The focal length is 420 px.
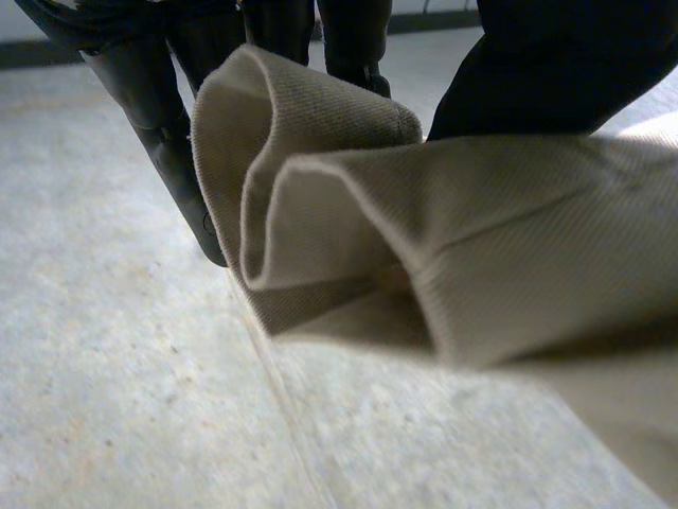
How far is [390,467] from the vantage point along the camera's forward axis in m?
0.685

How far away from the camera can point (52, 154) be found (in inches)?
37.35

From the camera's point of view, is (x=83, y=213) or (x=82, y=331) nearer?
(x=82, y=331)

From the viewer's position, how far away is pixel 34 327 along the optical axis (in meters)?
0.720

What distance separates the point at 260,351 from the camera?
0.760m

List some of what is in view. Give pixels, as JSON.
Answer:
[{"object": "trousers", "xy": [425, 244]}]

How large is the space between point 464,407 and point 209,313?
1.660 feet

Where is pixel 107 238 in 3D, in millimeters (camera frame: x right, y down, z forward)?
(-475, -41, 844)

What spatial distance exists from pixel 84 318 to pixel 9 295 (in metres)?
0.144

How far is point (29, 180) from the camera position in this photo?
895 millimetres

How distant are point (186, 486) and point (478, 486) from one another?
0.468m

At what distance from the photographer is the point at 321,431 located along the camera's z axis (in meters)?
0.700

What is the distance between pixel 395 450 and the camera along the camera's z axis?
70.1 centimetres

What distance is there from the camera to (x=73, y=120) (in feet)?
3.351

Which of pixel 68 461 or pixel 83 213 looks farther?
pixel 83 213

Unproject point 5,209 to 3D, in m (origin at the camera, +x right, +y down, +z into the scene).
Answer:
(-0.684, -0.100, 0.844)

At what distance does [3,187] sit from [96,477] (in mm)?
649
